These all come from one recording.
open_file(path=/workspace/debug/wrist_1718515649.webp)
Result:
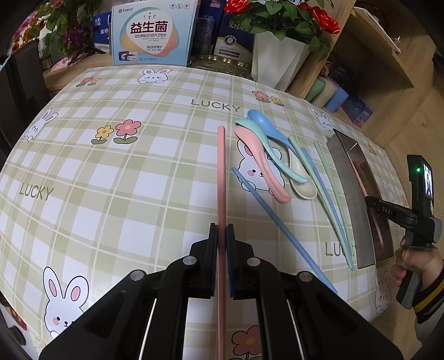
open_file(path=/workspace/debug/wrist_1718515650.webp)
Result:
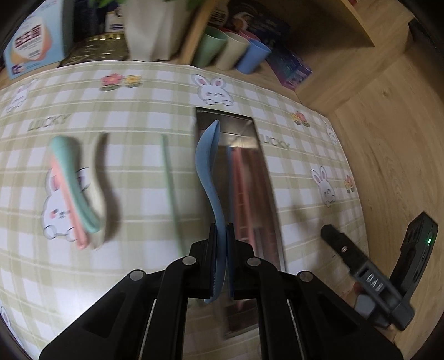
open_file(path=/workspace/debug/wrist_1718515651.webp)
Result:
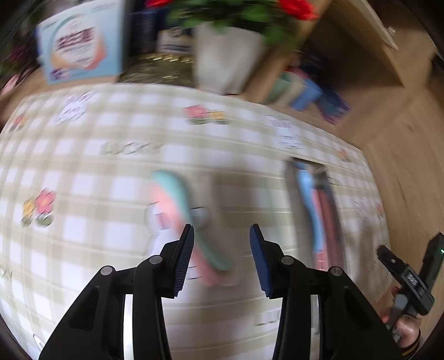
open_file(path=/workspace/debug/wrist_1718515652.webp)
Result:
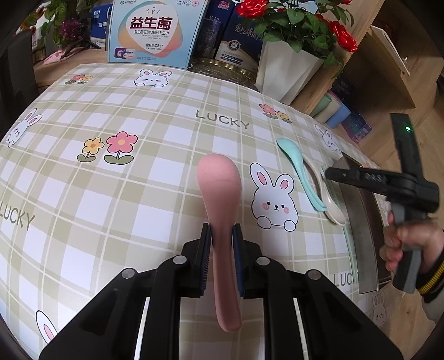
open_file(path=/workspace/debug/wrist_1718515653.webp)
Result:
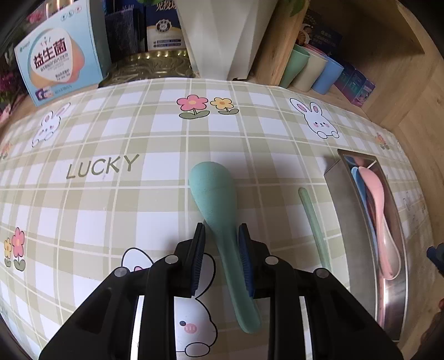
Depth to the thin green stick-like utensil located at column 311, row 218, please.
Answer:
about 14.8cm
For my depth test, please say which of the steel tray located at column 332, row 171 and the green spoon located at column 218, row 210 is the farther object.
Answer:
the steel tray
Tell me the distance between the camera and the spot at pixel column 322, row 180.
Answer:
about 17.4cm
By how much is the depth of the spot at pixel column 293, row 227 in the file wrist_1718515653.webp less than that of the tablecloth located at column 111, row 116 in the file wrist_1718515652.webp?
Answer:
5.6cm
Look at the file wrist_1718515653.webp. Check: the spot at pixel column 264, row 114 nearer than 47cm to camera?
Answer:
yes
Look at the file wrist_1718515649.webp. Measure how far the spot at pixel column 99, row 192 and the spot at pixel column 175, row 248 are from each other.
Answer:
about 11.1cm
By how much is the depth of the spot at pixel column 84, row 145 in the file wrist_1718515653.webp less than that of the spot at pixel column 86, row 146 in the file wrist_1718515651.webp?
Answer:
4.3cm
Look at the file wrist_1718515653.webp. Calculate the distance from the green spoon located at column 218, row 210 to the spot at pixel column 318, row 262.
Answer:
about 10.6cm
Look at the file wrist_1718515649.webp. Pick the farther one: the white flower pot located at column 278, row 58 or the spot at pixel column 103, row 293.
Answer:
the white flower pot located at column 278, row 58
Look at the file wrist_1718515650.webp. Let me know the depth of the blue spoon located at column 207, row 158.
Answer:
about 12.7cm
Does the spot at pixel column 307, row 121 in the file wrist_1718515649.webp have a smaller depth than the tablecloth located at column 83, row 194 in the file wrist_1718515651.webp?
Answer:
no
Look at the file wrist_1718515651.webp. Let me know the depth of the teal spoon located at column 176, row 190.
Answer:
about 21.7cm
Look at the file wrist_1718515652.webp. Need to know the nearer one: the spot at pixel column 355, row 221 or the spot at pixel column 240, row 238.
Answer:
the spot at pixel column 240, row 238
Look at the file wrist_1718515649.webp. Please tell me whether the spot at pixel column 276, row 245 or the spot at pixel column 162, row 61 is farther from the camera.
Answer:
the spot at pixel column 162, row 61
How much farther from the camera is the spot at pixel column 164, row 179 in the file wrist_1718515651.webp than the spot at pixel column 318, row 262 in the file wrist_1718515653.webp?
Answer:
9.0cm
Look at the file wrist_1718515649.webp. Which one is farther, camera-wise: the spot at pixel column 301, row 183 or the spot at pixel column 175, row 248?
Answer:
the spot at pixel column 301, row 183
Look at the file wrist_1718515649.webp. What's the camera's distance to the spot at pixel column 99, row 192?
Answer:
about 16.2cm
